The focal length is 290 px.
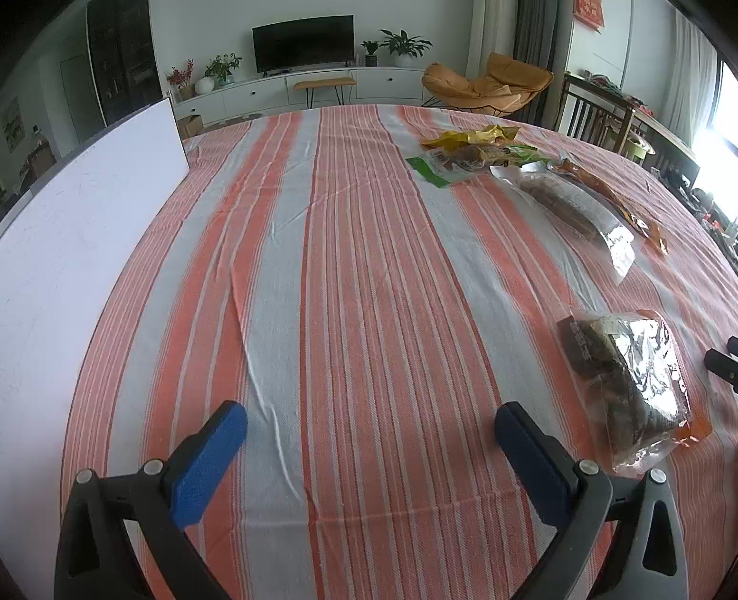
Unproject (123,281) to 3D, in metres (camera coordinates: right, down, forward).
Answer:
(-0.182, -0.017, 0.161)

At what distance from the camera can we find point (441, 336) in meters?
0.13

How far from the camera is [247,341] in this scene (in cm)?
13.1

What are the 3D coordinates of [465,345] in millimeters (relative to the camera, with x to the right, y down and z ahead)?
(44, 20, 129)

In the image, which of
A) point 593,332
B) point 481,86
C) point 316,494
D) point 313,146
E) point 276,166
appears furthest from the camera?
point 481,86

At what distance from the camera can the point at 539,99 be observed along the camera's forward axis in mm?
1627

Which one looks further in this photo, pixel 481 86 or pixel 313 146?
pixel 481 86

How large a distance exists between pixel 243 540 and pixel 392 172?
10.47 inches

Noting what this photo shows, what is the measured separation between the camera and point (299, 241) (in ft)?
0.58

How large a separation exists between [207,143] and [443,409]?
1.474 ft

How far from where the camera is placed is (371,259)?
165 millimetres

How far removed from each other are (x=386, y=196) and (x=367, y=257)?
7.1 centimetres

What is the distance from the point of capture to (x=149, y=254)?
178 millimetres

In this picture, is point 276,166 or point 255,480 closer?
point 255,480

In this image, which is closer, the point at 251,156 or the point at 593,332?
the point at 593,332

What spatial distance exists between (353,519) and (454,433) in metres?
0.05

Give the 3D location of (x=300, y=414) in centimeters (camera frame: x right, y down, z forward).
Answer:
(-2.8, 4.5, 10.9)

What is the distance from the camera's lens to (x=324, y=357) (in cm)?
12.6

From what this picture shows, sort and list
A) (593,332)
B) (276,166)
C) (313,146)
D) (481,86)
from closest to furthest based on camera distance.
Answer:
(593,332), (276,166), (313,146), (481,86)

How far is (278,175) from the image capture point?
0.24 m

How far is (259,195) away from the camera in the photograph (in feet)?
0.71

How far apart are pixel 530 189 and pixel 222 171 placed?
297mm

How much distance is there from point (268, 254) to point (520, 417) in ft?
0.52
